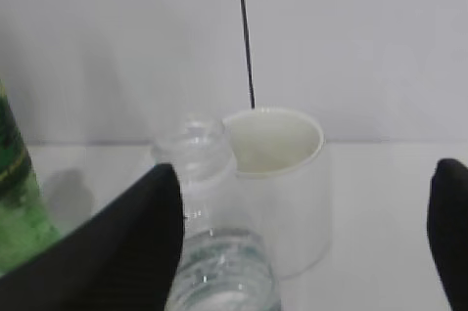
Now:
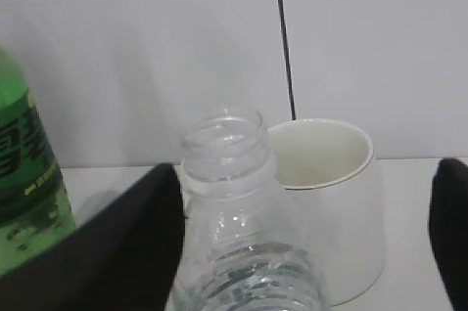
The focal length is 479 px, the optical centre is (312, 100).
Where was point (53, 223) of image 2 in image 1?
[23, 206]
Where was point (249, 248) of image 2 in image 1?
[210, 234]
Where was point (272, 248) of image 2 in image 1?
[231, 234]
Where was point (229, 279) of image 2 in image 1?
[192, 259]
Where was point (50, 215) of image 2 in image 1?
[21, 199]
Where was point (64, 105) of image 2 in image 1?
[24, 85]
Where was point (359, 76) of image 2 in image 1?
[315, 68]
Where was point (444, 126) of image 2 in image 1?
[391, 115]
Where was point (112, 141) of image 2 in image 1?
[73, 121]
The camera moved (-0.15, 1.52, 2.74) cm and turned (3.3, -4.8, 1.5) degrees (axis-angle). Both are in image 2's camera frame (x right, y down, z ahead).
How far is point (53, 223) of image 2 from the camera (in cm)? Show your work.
In image 1: (23, 206)
Lens distortion: small
Without the rotation = (23, 206) rotated by (-3.3, 4.8, -1.5) degrees = (75, 237)
Parallax in x = 75 - 53 = 22 px
Pixels from centre = 75 - 312 = -237 px
Depth = (focal length * move right - pixels from centre * move ahead) / parallax = (479 * (-0.15) - (-237) * 2.74) / 22 = (-71.85 - (-649.38)) / 22 = 577.53 / 22 = 26.3 cm
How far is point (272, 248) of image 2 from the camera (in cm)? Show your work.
In image 1: (231, 234)
Lens distortion: small
Without the rotation = (231, 234) rotated by (-3.3, 4.8, -1.5) degrees = (275, 264)
Parallax in y = 264 - 248 = 16 px
Pixels from centre = 264 - 100 = 164 px
Depth = (focal length * move down - pixels from centre * move ahead) / parallax = (479 * 1.52 - 164 * 2.74) / 16 = (728.08 - 449.36) / 16 = 278.72 / 16 = 17.4 cm
